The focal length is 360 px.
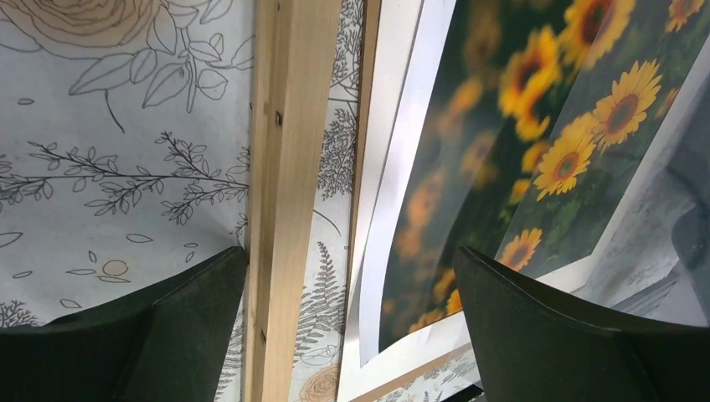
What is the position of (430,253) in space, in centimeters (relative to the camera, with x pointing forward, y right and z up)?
(21.8, 4.5, -2.9)

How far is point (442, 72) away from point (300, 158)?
74 mm

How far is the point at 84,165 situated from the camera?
4.24 inches

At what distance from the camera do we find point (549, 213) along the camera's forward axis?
26.9 centimetres

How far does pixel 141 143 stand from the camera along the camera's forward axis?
11.2 centimetres

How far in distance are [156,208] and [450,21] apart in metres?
0.13

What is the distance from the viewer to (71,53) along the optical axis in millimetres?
94

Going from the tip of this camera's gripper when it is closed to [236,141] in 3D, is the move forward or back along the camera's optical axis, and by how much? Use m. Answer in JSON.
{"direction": "back", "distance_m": 0.022}

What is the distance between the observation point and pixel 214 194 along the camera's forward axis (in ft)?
0.44

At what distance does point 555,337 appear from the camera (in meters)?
0.08

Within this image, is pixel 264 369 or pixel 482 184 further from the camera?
pixel 482 184

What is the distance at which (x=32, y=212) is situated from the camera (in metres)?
0.11

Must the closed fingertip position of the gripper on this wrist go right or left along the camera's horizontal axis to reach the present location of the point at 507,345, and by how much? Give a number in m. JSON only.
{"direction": "right", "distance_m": 0.044}

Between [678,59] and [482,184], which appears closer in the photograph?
[482,184]

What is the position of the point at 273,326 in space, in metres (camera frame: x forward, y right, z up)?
(0.163, -0.038, -0.055)

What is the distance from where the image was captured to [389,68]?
142 mm

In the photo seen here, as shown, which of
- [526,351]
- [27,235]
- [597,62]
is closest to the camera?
[526,351]

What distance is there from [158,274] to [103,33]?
0.08 m

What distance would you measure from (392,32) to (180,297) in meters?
0.12

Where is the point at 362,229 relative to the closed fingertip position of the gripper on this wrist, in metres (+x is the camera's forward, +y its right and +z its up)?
(0.030, 0.005, 0.006)

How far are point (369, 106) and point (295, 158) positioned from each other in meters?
0.04

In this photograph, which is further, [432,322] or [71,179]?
[432,322]

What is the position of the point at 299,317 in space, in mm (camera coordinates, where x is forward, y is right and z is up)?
(189, -30, -59)

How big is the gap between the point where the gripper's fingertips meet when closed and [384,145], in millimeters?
48

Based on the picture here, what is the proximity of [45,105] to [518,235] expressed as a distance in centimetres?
26.6

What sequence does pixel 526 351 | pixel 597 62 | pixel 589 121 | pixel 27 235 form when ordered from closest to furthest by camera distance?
pixel 526 351, pixel 27 235, pixel 597 62, pixel 589 121

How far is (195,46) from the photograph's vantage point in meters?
0.11
